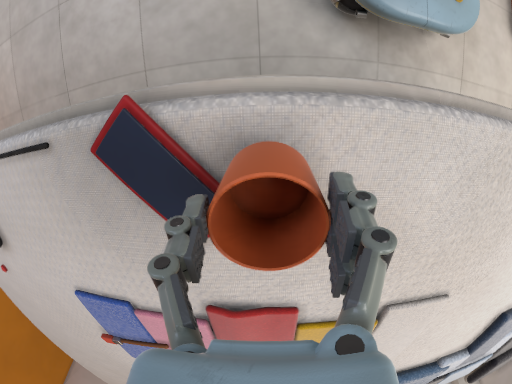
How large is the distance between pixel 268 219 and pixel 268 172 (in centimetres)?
8.3

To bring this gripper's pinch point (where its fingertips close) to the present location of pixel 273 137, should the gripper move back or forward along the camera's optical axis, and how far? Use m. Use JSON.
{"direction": "forward", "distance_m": 0.060}

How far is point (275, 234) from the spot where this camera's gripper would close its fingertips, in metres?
0.043

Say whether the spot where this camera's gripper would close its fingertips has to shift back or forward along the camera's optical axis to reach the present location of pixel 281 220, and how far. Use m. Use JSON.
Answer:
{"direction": "forward", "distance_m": 0.048}

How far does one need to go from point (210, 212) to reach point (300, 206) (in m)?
0.082

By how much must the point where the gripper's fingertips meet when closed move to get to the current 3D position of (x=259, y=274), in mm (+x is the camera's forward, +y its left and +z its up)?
(148, 3, -91)

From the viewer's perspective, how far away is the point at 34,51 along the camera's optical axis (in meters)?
0.719

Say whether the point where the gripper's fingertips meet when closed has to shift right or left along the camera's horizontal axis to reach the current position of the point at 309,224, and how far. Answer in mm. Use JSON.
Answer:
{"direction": "right", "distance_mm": 30}

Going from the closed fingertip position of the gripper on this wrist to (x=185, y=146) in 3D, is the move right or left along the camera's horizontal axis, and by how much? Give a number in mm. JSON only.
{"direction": "left", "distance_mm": 71}

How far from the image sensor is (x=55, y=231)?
287mm

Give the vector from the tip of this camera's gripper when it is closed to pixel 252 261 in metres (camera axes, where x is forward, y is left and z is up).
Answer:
(0.013, 0.010, -0.035)

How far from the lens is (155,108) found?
201 millimetres

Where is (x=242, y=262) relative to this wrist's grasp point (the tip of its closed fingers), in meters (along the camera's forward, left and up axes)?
(0.009, 0.016, -0.034)

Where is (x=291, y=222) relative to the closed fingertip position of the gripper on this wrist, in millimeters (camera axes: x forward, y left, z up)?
(40, -20, -12)

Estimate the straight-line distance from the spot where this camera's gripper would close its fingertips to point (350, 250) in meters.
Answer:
0.061

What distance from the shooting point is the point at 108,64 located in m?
0.793

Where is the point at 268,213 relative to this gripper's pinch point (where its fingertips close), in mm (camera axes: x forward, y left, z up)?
(50, -3, -6)

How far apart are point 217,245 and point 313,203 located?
71mm

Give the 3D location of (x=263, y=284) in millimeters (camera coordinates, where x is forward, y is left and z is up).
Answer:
(303, -10, -120)

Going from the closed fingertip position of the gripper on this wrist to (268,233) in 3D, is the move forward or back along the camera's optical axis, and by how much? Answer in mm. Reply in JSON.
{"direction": "forward", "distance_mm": 38}
